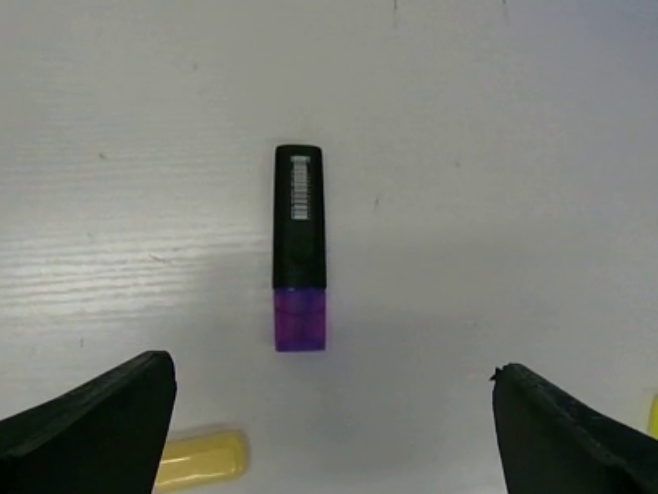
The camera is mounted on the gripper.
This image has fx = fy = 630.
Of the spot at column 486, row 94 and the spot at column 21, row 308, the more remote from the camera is the spot at column 486, row 94.
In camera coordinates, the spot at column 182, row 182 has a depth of 325 mm.
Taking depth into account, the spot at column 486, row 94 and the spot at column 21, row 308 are 267 mm apart.
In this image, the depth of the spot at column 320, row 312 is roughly 320 mm.
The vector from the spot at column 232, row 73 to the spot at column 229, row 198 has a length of 64 mm.
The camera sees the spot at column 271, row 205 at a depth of 331 mm.
